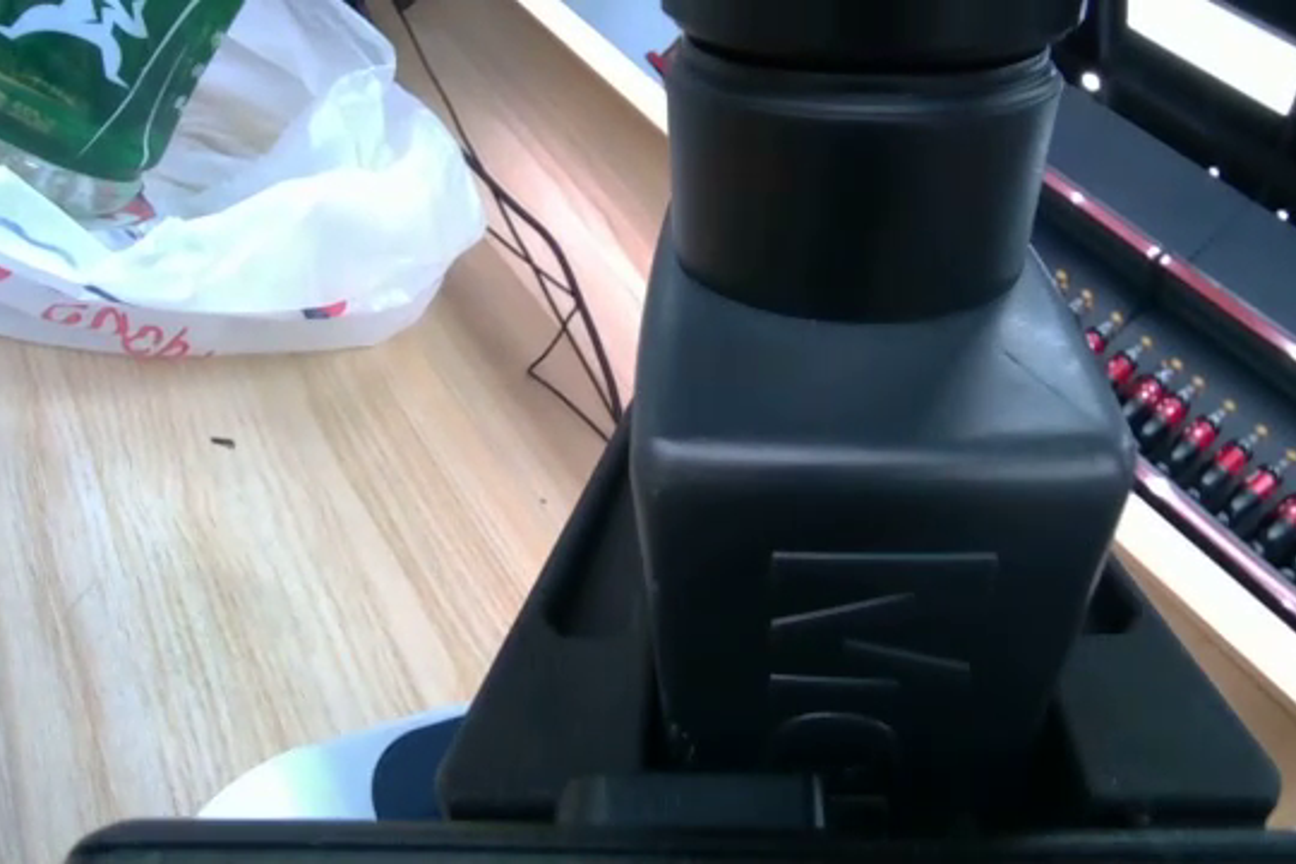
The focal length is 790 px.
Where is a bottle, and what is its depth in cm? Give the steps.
Location: (1215, 483)
Edges: (1201, 501), (1263, 424)
Span in pixels = sqrt((1263 - 1201)^2 + (501 - 424)^2) = 99 px
Physical span: about 23.4 cm
Distance from the camera = focal length * physical span / span in pixels = 790 * 23.4 / 99 = 186.7 cm
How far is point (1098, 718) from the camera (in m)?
0.072
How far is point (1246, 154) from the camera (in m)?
2.183
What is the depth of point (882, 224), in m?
0.061
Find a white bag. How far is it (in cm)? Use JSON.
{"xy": [303, 238], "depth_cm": 23.2}
